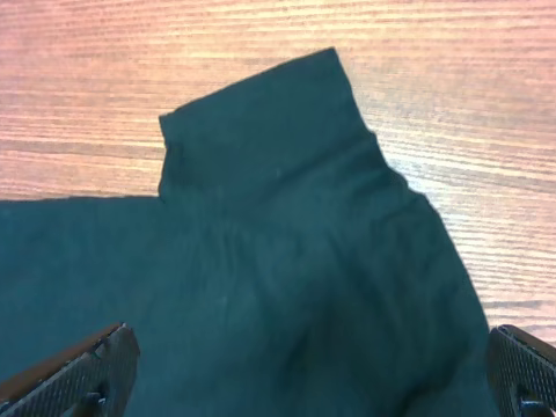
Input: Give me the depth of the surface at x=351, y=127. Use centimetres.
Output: 29.4 centimetres
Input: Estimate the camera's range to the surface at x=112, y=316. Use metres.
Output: 0.293 metres
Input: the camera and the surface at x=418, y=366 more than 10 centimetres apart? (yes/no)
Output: yes
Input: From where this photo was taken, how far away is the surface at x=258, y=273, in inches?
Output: 11.1 inches
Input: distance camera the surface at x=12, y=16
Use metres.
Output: 0.368 metres
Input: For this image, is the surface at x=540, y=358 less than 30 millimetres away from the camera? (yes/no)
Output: no
